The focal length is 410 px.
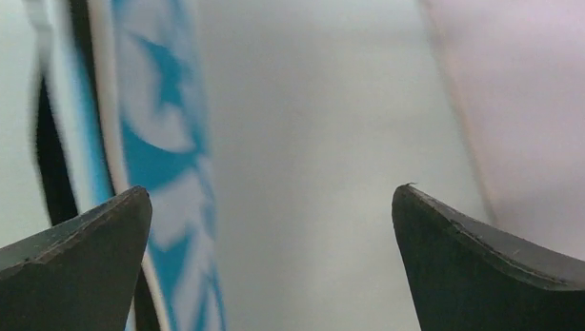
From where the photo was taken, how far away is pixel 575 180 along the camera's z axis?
48.3cm

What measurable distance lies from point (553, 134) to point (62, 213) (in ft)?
1.748

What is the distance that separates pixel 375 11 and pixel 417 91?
12.7cm

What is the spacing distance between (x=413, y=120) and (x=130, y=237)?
0.482m

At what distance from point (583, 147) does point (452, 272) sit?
468 mm

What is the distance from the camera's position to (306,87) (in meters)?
0.484

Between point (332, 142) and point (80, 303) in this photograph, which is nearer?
point (80, 303)

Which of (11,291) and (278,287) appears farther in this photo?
(278,287)

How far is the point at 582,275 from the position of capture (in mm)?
73

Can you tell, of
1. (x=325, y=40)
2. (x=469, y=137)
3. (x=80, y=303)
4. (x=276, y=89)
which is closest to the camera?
(x=80, y=303)

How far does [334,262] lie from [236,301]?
116 mm

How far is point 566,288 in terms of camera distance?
0.064m

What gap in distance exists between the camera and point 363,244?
467 mm

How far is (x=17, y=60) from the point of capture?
0.348 m

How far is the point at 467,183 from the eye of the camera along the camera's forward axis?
22.40 inches

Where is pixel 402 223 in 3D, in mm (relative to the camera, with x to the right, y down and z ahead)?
(36, 19, 140)

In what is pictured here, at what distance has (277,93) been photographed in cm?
46.4

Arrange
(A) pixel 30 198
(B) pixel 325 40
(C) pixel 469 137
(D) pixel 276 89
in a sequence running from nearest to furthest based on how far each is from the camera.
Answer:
(A) pixel 30 198 → (D) pixel 276 89 → (B) pixel 325 40 → (C) pixel 469 137

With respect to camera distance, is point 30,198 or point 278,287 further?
point 278,287

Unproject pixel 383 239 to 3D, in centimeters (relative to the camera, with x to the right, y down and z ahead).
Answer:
(10.4, 8.4, 48.1)

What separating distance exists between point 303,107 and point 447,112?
0.234m

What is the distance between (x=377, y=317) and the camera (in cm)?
45.3

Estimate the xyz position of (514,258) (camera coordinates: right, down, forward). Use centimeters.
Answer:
(4.4, 1.8, 8.4)
